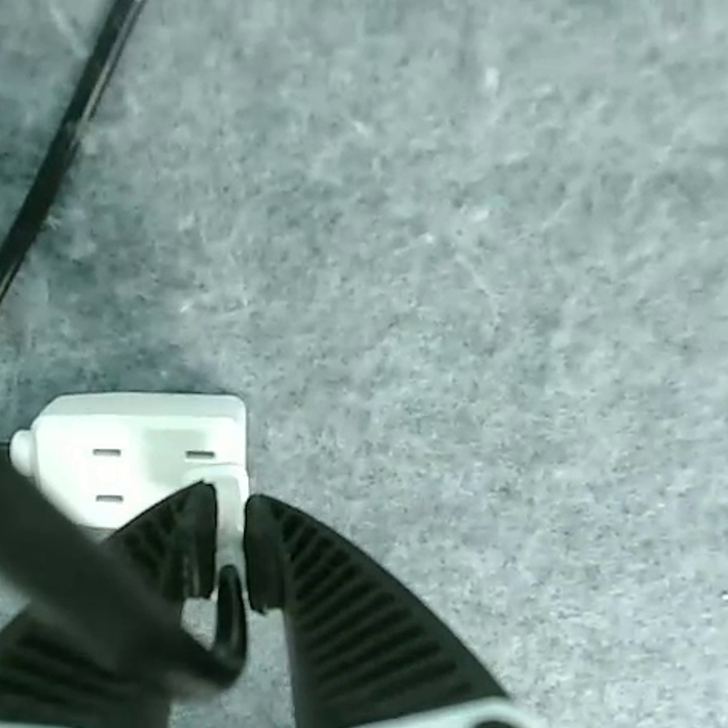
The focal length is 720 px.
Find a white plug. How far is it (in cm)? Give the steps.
Pixel: (104, 454)
Edge pixels: (30, 429), (247, 483)
Span in the image = sqrt((247 - 30)^2 + (483 - 429)^2) = 224 px
Actual span ≈ 5.1 cm
Distance from the camera = focal length * actual span / span in the image = 720 * 5.1 / 224 = 16.4 cm
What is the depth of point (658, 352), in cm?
17.3
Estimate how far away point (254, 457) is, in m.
0.183
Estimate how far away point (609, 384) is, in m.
0.176
